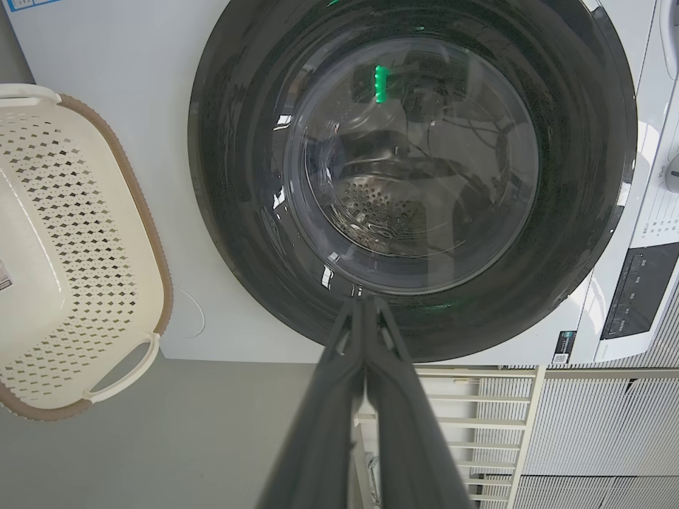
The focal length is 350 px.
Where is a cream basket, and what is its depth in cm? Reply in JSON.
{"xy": [46, 278], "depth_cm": 40.4}
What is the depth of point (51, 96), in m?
0.293
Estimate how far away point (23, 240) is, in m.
0.380
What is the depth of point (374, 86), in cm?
35.6
